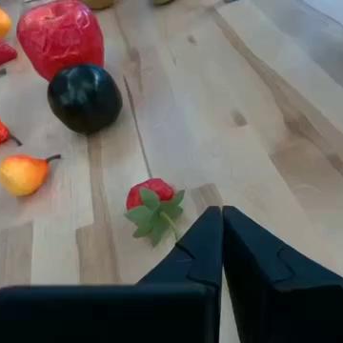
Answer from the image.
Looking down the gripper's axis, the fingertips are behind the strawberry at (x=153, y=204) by 6.7 centimeters.
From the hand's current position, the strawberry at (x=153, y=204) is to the left.
